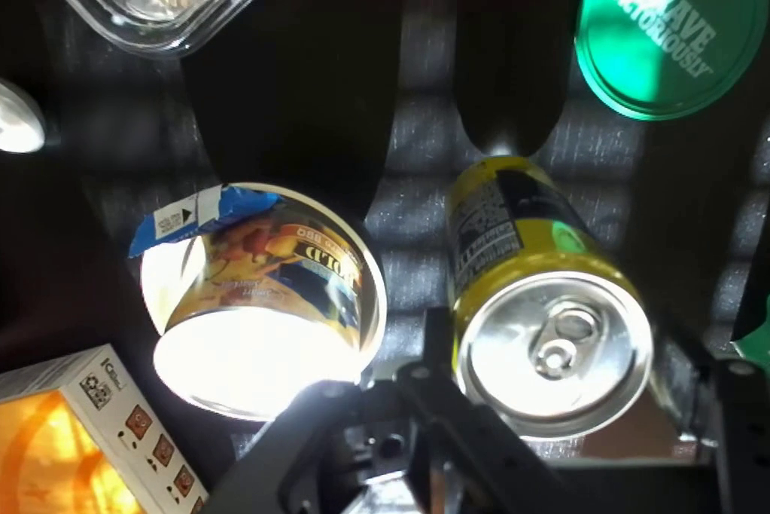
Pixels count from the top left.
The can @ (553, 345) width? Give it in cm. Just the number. 5.0
